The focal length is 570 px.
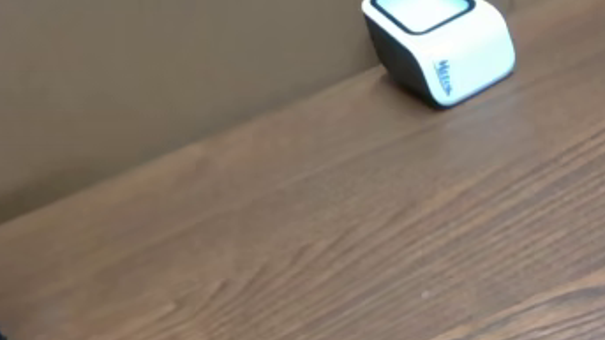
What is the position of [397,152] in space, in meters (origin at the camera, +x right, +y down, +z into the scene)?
(0.078, -0.015, 0.470)

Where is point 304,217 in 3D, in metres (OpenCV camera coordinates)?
(0.002, 0.036, 0.441)

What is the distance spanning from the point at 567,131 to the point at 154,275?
0.328m

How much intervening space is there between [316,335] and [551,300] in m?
0.131

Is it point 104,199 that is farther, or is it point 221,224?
point 104,199

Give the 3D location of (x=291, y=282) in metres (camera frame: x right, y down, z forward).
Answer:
(-0.007, 0.075, 0.384)

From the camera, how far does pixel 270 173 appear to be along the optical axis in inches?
20.28

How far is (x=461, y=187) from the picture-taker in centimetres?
40.1

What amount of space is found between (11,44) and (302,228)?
0.371 meters

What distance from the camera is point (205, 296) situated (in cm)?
40.5

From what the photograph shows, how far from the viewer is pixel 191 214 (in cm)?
50.6

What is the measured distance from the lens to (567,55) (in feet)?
1.641

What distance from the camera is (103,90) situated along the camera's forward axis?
61.1cm

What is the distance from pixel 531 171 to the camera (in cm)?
38.8

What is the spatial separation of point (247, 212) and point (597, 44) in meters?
0.339

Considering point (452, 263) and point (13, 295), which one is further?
point (13, 295)

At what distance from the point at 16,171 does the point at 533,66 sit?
55.0 cm

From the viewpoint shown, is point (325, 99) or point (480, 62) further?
point (325, 99)

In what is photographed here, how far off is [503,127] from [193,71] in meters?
0.330

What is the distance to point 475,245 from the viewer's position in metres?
0.351

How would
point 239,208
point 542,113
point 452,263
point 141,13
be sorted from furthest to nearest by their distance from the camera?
point 141,13
point 239,208
point 542,113
point 452,263

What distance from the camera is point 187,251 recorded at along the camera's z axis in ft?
1.507

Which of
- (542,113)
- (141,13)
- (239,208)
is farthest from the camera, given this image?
(141,13)
